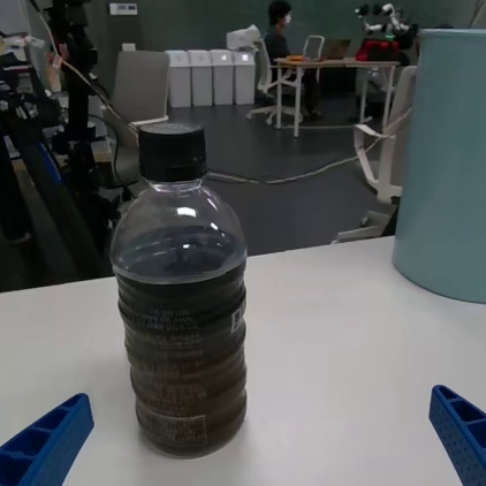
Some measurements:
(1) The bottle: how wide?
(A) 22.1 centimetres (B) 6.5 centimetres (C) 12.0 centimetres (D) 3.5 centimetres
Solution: B
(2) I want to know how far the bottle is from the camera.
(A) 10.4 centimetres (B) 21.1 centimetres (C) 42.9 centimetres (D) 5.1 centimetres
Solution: B
